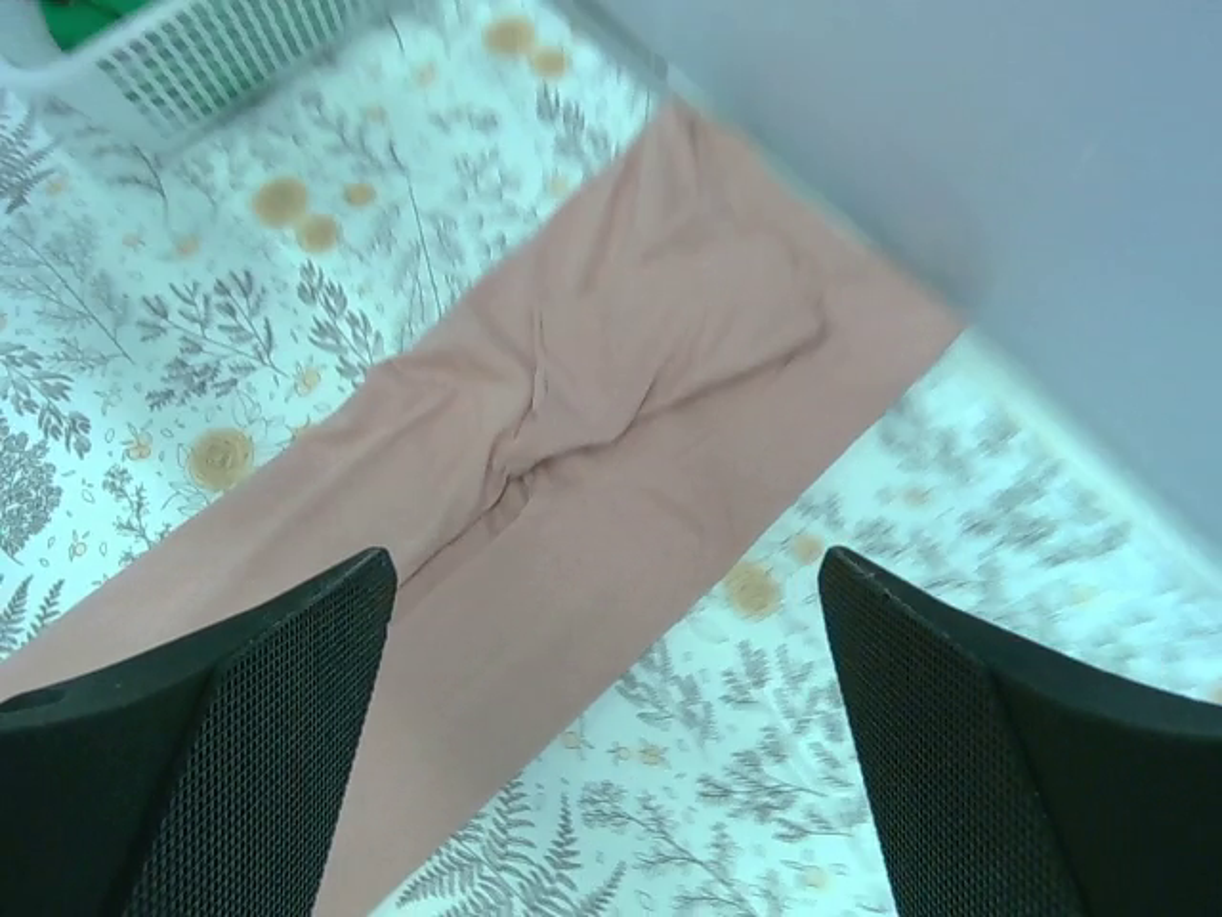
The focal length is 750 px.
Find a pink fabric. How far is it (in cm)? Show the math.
Pixel: (642, 386)
Edges: (363, 385), (626, 667)
Size in the image = sqrt((626 - 363)^2 + (667 - 385)^2) = 386 px
Actual size: about 22.7 cm
Distance = focal length * actual size / size in the image = 750 * 22.7 / 386 = 44.1 cm
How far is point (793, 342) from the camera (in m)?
0.436
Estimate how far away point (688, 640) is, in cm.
40.1
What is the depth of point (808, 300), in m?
0.448
